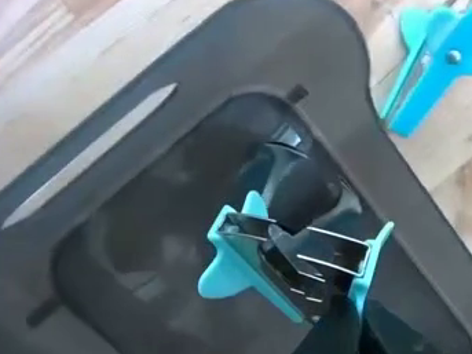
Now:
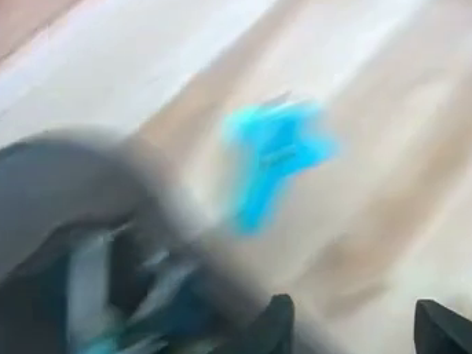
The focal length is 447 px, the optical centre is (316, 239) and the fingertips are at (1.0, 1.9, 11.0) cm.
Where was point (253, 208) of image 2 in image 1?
[413, 108]
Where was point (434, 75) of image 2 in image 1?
out of view
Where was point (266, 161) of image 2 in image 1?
[434, 62]
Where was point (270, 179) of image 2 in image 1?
[434, 81]
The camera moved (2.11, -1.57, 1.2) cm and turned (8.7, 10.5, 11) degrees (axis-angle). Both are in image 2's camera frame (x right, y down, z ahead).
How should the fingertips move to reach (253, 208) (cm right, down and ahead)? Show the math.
Match in image 1: (413, 108)
Lens distortion: small
Without the rotation = (413, 108) rotated by (-8.7, -10.5, -11) degrees = (309, 173)
Disparity in x = 309 − 253 = 56 px
Pixels from centre = 309 − 316 = -7 px
Depth = (focal length × move right − pixels from centre × move ahead) ÷ disparity = (447 × 2.11 − (-7) × 1.2) ÷ 56 = (943.17 − (-8.4)) ÷ 56 = 951.57 ÷ 56 = 17.0 cm
Right of the camera = (x − centre x) × depth ÷ focal length = (253 − 316) × 17.0 ÷ 447 = -2.4 cm
Down from the camera = (y − centre y) × depth ÷ focal length = (208 − 239) × 17.0 ÷ 447 = -1.2 cm
From the fingertips = (right, down, depth) − fingertips = (-2.4, -1.2, 17.0) − (1.0, 1.9, 11.0) = (-3.4, -3.1, 6.0) cm
Would closing now pinch that exact spot? no
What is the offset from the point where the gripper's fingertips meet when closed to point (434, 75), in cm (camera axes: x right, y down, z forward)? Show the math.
Match in image 1: out of view, so can't triangulate
Estimated depth ≈ 22.9 cm
Right of the camera = (x − centre x) × depth ÷ focal length = (434 − 316) × 22.9 ÷ 447 = 6.0 cm
Down from the camera = (y − centre y) × depth ÷ focal length = (75 − 239) × 22.9 ÷ 447 = -8.4 cm
From the fingertips = (right, down, depth) − fingertips = (6.0, -8.4, 22.9) − (1.0, 1.9, 11.0) = (5.0, -10.3, 11.9) cm
Would closing now pinch that exact spot? no
